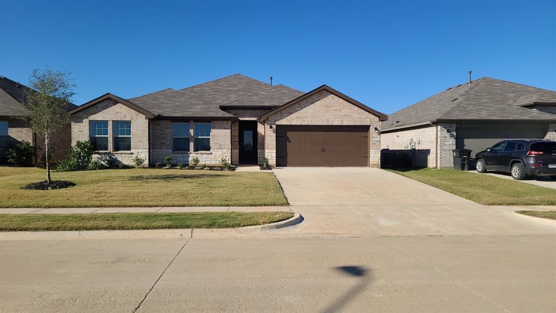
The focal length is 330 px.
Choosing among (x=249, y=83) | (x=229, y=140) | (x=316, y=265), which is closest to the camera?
(x=316, y=265)

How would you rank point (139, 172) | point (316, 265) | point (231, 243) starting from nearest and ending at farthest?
point (316, 265), point (231, 243), point (139, 172)

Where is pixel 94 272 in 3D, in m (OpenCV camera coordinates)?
(-2.70, 1.71, 4.82)

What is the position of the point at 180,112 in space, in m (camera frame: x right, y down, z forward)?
(-5.84, -2.63, 19.67)

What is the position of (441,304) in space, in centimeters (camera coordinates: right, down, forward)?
(193, 174, 387)

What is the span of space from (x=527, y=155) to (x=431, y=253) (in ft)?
38.5

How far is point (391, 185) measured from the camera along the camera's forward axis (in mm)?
13594

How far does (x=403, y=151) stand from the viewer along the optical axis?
2302 centimetres

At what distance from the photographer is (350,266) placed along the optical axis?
200 inches

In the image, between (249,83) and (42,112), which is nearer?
(42,112)

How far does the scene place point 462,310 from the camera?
147 inches

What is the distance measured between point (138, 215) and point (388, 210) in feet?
22.0

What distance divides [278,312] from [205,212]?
5.13 metres

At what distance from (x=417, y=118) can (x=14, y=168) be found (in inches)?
991

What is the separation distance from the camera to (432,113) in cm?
2142

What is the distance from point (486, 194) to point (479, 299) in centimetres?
889

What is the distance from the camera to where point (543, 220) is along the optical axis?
314 inches

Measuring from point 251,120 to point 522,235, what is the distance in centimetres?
1672

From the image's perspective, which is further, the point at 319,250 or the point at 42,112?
the point at 42,112

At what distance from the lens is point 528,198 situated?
35.4 feet

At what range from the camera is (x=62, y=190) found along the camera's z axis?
11.3m

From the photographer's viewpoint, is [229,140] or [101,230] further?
[229,140]

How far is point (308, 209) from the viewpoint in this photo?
933cm
